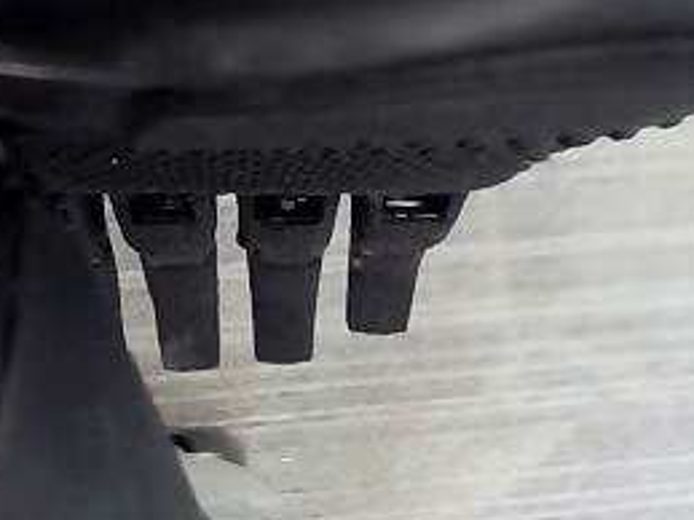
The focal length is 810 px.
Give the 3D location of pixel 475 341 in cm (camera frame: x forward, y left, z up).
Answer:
(62.0, -9.5, -6.1)

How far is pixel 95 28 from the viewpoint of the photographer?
0.05m

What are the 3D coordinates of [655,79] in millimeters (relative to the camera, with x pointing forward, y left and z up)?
(67, -24, 14)

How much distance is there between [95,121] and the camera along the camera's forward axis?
2.35 inches

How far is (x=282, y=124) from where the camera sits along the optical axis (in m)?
0.07

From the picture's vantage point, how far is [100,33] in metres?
0.05

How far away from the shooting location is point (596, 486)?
62.2 centimetres

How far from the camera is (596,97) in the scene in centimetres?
6.8

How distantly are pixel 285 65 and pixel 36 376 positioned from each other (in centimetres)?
2.7

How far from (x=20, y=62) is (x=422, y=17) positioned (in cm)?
2.7

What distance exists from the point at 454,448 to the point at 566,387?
0.10 m

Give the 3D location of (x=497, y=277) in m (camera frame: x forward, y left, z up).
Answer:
(0.628, -0.111, -0.013)

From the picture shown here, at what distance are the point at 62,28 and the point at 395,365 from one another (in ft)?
1.87

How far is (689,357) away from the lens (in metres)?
0.65

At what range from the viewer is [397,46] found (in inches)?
2.27

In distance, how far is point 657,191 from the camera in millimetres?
659
